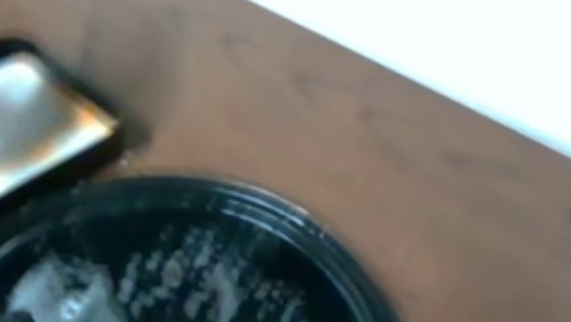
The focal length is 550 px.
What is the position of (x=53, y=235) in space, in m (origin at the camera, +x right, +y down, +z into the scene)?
(-0.183, 0.059, 0.444)

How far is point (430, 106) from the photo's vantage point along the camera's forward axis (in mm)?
638

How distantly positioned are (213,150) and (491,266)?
28.0cm

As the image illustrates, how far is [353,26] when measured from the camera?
669mm

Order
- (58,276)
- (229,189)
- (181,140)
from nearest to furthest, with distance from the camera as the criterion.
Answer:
1. (58,276)
2. (229,189)
3. (181,140)

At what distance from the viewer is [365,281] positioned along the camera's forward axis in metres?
0.438

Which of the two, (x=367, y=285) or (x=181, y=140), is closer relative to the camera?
(x=367, y=285)

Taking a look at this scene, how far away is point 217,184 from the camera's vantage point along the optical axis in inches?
19.02

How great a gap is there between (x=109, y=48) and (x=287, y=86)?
0.206m

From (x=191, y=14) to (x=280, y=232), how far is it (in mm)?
363

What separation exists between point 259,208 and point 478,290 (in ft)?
0.654

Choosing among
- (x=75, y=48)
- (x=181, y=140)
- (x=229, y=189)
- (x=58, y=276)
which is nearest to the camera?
(x=58, y=276)

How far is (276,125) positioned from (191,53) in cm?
14.9

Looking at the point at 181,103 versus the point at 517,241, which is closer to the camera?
the point at 517,241

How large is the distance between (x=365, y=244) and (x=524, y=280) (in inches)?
5.67

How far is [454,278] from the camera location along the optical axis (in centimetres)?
47.2

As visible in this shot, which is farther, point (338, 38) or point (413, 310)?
point (338, 38)

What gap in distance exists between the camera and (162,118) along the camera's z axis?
1.856ft

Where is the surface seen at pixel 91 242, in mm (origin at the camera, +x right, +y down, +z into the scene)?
(-154, 65, 445)

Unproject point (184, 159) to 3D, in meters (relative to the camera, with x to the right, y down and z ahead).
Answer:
(-0.095, -0.002, 0.531)

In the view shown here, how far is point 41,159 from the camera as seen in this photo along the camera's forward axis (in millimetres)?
493

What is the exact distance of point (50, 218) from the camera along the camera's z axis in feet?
1.460

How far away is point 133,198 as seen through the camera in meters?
0.472
